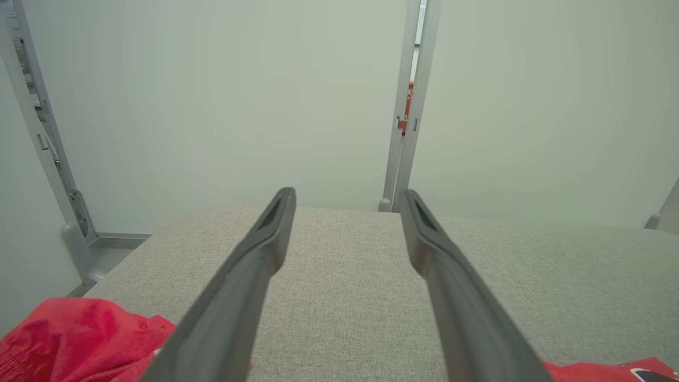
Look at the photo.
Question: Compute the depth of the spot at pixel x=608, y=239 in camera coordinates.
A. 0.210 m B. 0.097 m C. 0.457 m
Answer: C. 0.457 m

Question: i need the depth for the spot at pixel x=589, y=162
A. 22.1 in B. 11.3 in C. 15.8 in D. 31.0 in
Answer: D. 31.0 in

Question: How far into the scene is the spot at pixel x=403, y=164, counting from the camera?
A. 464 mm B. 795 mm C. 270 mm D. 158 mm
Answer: B. 795 mm

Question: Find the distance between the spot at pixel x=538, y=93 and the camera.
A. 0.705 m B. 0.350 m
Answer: A. 0.705 m

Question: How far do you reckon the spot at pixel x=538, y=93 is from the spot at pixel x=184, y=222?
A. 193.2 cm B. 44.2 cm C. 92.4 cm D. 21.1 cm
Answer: C. 92.4 cm

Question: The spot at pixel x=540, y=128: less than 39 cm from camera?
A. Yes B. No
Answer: B. No

